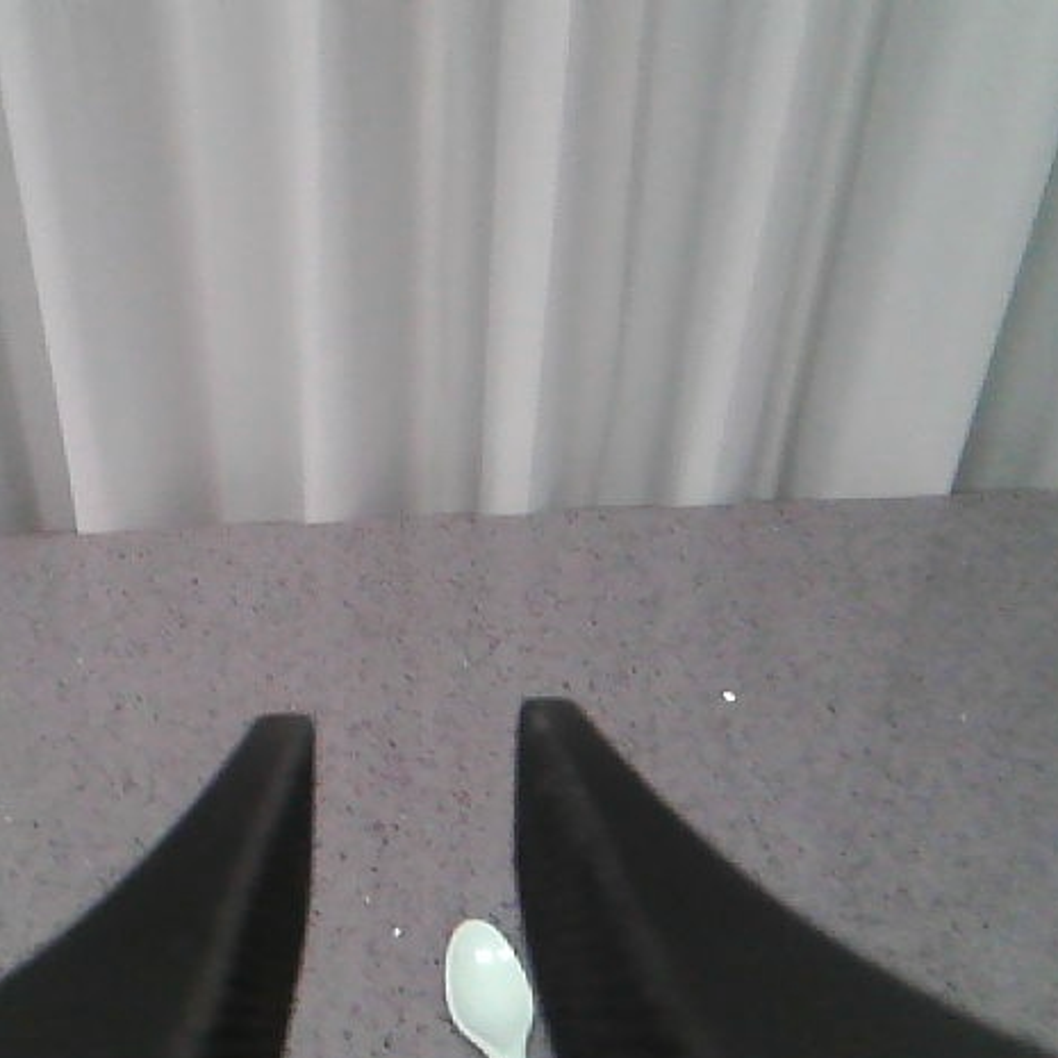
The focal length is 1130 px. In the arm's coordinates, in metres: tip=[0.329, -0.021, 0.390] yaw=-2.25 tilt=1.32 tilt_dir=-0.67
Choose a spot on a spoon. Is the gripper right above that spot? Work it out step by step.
Spoon: pixel (488, 990)
Where the gripper would land: below the picture
Error right in the picture ~ 0.035 m
Error up in the picture ~ 0.165 m
Picture right, in the arm's axes = (cos(yaw), sin(yaw)) = (cos(-2.25), sin(-2.25)) = (-0.628, -0.778)
Picture up, in the arm's axes = (-sin(yaw), cos(yaw)) = (0.778, -0.628)
Move = error right * picture right + error up * picture up = 0.035 * (-0.628, -0.778) + 0.165 * (0.778, -0.628) = (0.106, -0.131) m
Target = tip + move = (0.329, -0.021) + (0.106, -0.131) = (0.435, -0.152) m
Distance to move = sqrt(0.106**2 + (-0.131)**2) = 0.169 m
Lined up (within 0.02 m)? 0.169 >= 0.02, so no
